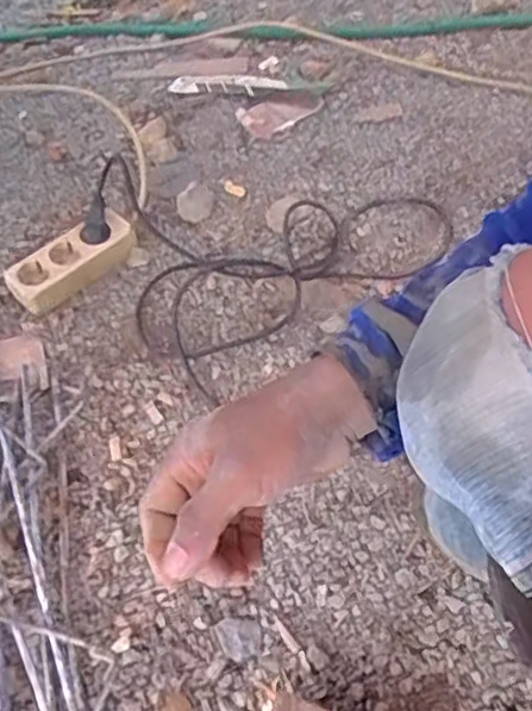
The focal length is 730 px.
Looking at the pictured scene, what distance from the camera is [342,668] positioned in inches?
22.68

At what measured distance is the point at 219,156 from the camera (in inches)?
41.16

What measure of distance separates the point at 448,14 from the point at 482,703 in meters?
1.128

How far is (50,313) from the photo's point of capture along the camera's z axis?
84.5 cm

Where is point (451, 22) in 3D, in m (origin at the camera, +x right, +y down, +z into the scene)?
(0.320, -0.575, 1.245)

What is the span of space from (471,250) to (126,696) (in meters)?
0.426

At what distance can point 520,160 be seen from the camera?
970 mm

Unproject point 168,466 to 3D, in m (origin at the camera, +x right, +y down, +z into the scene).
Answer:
(-0.052, 0.059, 0.392)

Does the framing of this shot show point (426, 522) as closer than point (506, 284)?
No

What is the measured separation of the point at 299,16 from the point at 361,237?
1.972 ft

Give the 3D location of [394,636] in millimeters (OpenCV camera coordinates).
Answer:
(104, 226, 590)

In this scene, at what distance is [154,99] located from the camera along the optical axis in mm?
1162

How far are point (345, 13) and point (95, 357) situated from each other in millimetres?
861

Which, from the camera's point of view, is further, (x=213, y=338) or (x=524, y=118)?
(x=524, y=118)

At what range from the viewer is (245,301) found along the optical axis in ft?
2.789

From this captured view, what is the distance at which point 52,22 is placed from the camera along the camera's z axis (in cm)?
134.5

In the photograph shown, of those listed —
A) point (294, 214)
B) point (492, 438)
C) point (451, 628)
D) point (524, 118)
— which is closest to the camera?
point (492, 438)

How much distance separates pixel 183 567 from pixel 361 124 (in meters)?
0.845

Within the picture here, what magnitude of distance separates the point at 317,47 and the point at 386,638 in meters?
0.977

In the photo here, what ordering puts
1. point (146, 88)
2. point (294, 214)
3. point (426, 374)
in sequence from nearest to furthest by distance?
1. point (426, 374)
2. point (294, 214)
3. point (146, 88)

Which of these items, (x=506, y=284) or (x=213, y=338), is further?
(x=213, y=338)

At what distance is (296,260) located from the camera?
897 millimetres

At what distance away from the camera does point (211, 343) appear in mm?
816
